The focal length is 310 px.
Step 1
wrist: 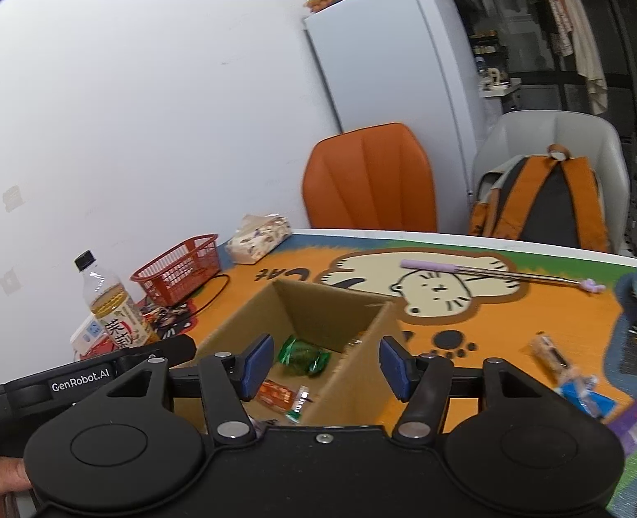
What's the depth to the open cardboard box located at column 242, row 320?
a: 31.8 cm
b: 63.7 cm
a
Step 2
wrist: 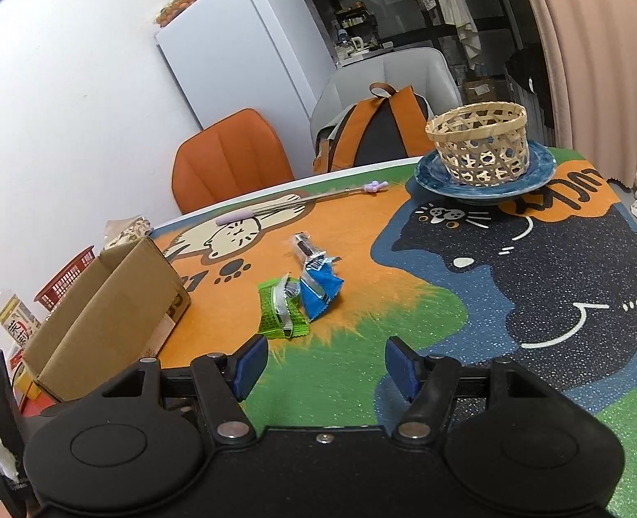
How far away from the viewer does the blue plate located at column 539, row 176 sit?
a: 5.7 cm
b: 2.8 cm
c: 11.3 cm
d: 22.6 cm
d
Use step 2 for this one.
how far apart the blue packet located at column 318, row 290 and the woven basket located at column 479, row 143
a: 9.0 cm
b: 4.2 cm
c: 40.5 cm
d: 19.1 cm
d
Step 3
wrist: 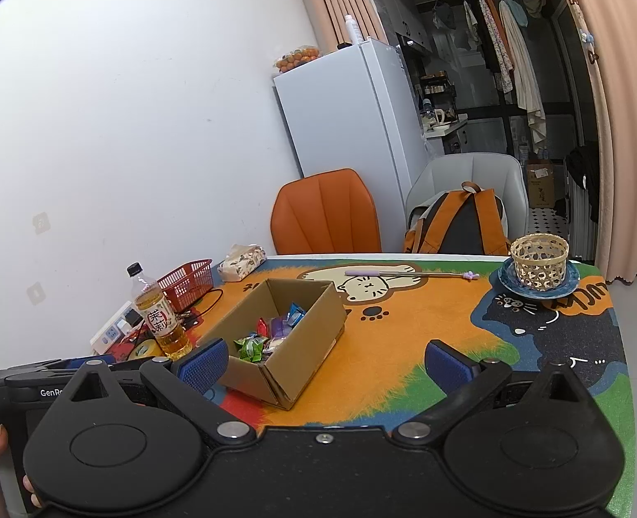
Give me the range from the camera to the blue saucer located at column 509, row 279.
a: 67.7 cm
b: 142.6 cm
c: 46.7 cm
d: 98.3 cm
c
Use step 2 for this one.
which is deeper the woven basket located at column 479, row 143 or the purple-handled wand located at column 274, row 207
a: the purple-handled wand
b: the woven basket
a
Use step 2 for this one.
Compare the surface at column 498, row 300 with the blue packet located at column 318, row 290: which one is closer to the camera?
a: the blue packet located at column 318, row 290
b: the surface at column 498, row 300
b
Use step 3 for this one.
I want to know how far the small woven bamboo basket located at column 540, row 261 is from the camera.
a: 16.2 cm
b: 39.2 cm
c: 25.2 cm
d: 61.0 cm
b
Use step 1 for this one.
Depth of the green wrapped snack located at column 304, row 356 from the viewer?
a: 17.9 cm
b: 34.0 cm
b
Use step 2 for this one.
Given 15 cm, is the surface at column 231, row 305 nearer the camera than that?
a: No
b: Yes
a
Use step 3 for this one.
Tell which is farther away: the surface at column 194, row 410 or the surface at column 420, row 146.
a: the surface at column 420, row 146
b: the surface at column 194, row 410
a
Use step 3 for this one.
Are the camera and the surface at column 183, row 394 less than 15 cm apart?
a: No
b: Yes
b
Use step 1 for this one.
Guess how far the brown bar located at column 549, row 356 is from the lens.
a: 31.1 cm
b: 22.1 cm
b
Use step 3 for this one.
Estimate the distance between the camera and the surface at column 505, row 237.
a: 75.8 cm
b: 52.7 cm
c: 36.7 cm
a
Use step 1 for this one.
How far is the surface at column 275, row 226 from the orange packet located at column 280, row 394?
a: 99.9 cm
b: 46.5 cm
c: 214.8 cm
b
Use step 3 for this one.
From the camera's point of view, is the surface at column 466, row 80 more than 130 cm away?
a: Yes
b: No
a
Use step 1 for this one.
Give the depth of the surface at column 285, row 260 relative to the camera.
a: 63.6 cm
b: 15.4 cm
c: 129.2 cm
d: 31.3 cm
a
